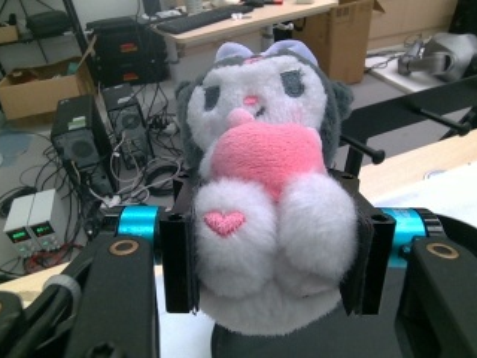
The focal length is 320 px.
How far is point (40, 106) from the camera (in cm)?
207.8
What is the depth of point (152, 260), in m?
0.068
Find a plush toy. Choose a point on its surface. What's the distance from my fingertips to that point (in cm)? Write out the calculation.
Where the fingertips would meet: pixel (258, 200), depth ≈ 11.4 cm
Plush toy: pixel (263, 108), depth ≈ 8.7 cm
Forward = object depth - fingertip depth = 8.7 - 11.4 = -2.7 cm
Right of the fingertips ≈ -0.1 cm
Down from the fingertips ≈ -2.6 cm
Total distance = √(forward² + right² + down²) = √((-2.7)² + (-0.1)² + (-2.6)²) = 3.7 cm
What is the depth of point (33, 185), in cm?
168.3
